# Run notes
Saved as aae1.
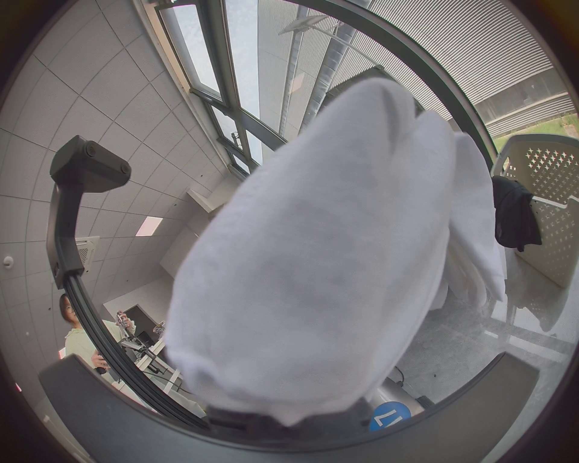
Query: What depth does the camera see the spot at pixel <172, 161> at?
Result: approx. 2.45m
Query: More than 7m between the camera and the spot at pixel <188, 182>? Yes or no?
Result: no
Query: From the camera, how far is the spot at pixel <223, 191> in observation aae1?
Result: approx. 4.64m
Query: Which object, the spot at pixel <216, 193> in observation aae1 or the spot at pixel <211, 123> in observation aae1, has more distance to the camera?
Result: the spot at pixel <216, 193> in observation aae1
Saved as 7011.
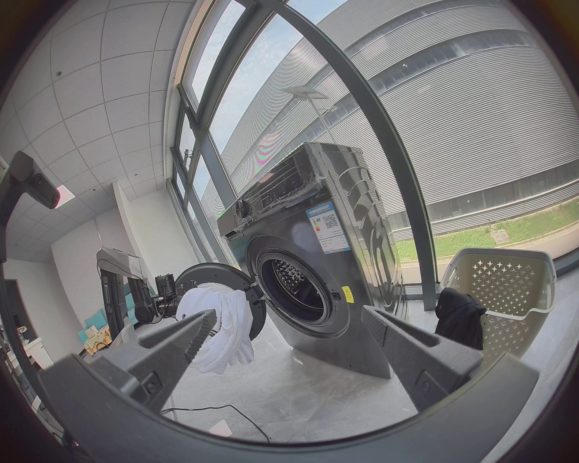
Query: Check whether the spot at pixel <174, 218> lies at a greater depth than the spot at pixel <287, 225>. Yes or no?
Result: yes
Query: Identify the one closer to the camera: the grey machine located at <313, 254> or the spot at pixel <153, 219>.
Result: the grey machine located at <313, 254>
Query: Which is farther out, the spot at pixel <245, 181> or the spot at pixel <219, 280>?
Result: the spot at pixel <245, 181>
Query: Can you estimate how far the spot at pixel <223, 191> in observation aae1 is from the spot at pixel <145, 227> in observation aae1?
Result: approx. 2.49m
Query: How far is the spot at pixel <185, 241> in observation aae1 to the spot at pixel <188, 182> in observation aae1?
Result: approx. 2.28m
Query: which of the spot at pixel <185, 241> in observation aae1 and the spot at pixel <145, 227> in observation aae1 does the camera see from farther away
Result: the spot at pixel <185, 241> in observation aae1
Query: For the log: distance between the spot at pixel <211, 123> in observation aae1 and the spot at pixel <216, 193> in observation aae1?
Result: approx. 2.40m
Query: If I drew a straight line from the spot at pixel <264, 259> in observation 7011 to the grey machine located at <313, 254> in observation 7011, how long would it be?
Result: approx. 0.23m
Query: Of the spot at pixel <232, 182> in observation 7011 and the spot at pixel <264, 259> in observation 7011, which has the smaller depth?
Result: the spot at pixel <264, 259> in observation 7011
